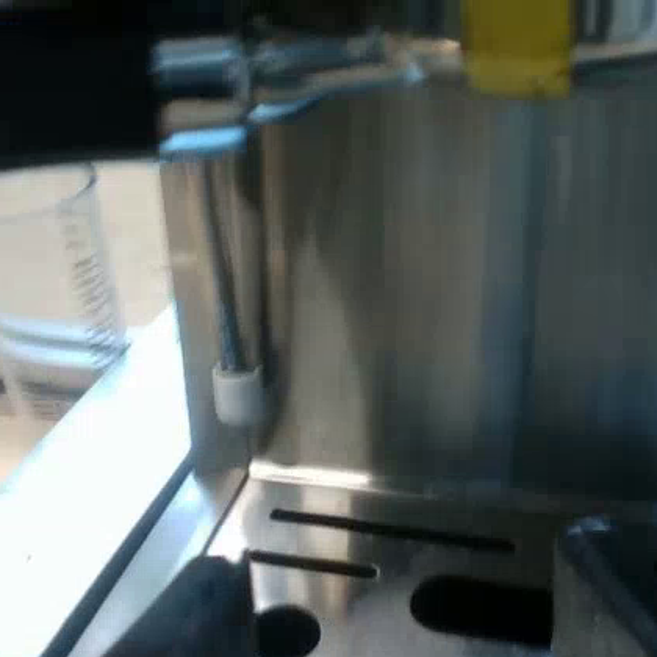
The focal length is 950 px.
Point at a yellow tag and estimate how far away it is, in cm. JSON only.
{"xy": [516, 39], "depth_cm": 14.3}
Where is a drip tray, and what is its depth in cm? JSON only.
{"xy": [405, 613], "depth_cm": 22.8}
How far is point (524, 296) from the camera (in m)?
0.226
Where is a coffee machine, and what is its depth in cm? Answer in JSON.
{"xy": [506, 368], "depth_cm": 23.8}
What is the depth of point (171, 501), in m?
0.280
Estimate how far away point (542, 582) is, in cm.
23.3
